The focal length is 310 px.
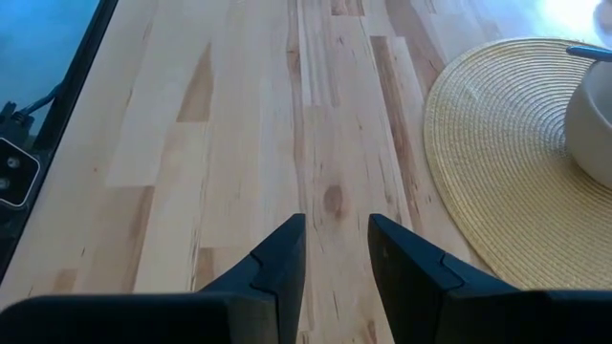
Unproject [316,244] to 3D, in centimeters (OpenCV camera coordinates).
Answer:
(0.4, 5.8, 25.2)

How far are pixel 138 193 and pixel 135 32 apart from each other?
0.739 ft

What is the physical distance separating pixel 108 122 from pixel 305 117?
19.5 cm

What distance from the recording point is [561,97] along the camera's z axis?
347 mm

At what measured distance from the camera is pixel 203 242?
0.248 meters

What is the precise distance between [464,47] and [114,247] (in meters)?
0.432

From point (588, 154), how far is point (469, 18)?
0.247 m

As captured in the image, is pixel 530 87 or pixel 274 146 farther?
pixel 530 87

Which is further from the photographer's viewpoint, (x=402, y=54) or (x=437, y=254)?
(x=402, y=54)

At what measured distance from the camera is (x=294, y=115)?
1.042ft

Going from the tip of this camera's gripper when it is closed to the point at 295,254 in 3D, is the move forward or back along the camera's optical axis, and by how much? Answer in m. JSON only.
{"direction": "back", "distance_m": 0.032}

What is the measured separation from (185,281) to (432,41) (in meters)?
0.382

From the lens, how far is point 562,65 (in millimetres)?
375

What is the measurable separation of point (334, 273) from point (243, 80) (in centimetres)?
22.4

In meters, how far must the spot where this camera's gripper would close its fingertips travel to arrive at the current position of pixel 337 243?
0.149

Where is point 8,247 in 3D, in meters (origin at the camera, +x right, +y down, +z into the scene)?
(-0.235, 0.057, 0.237)

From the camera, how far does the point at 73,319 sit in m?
0.035

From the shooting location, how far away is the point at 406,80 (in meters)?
0.350

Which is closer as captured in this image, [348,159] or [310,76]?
[348,159]

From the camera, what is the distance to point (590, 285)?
0.802 ft

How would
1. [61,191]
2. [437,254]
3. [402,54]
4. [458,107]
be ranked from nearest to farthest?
[437,254] < [61,191] < [458,107] < [402,54]

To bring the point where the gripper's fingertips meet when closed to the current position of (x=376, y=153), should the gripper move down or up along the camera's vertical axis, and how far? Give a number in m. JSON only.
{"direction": "up", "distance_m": 0.037}

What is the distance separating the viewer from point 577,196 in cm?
28.4

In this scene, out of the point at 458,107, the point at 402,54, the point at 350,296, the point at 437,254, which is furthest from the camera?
the point at 402,54

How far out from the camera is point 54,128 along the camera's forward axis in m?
0.292

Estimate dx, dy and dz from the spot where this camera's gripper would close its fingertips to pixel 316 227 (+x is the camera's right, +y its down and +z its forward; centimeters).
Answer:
(-0.8, 2.7, 14.9)

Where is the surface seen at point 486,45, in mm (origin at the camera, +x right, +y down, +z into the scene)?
(218, -160, 385)
